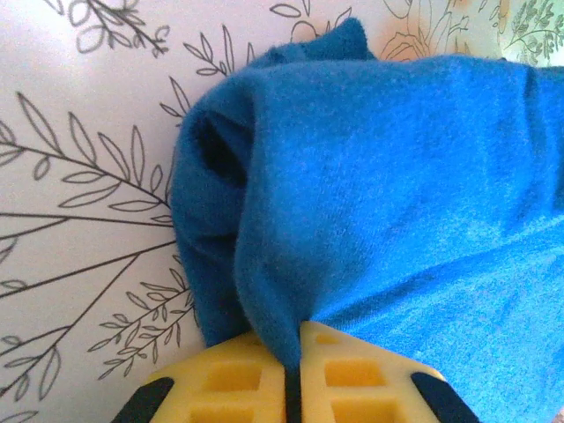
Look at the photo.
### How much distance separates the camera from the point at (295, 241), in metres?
Somewhere near 0.073 m.

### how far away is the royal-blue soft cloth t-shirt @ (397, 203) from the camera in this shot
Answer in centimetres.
It's about 8.7 cm away.

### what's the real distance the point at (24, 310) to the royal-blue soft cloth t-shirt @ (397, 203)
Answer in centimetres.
Best guess: 7.9 cm.

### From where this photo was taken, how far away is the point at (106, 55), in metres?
About 0.054 m from the camera.

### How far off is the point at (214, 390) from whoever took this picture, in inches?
The depth is 2.6 in.

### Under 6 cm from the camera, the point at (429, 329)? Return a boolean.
false

